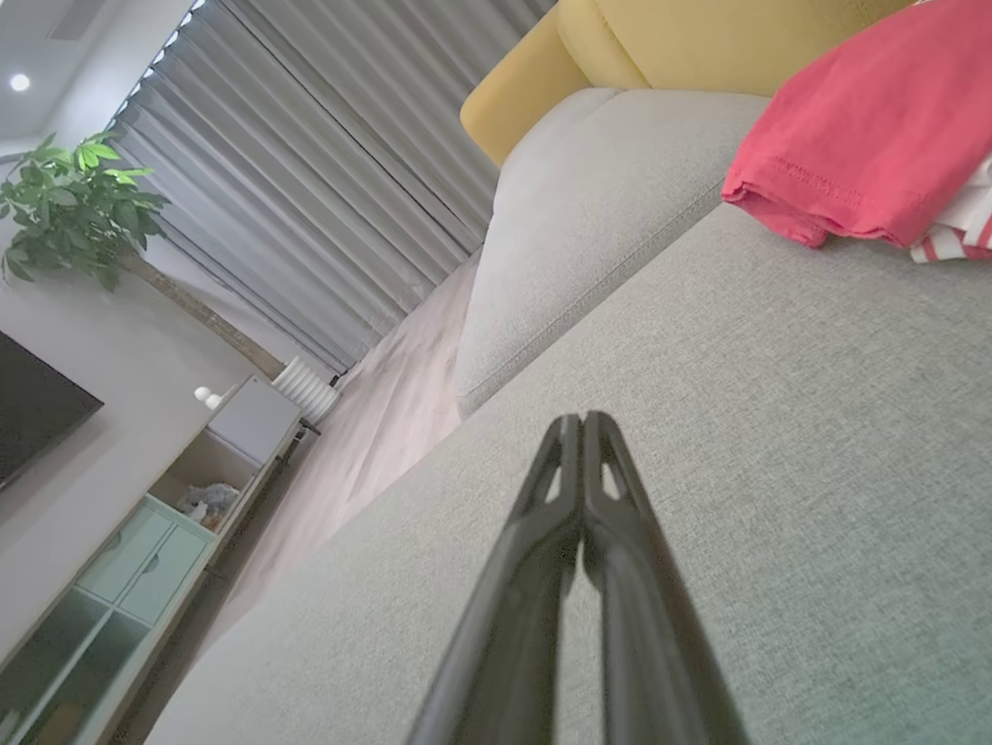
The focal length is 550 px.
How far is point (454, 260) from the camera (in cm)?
371.9
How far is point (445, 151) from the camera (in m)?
3.39
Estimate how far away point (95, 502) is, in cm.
223.7
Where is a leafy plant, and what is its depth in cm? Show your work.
Pixel: (74, 204)
Edges: (19, 279), (121, 160)
Size in pixels = √((121 - 19)² + (279 - 160)²) = 157 px
Real size ≈ 78.8 cm
Distance = focal length · real size / size in pixels = 550 · 78.8 / 157 = 276.1 cm
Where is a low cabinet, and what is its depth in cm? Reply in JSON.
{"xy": [141, 566], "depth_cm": 192.6}
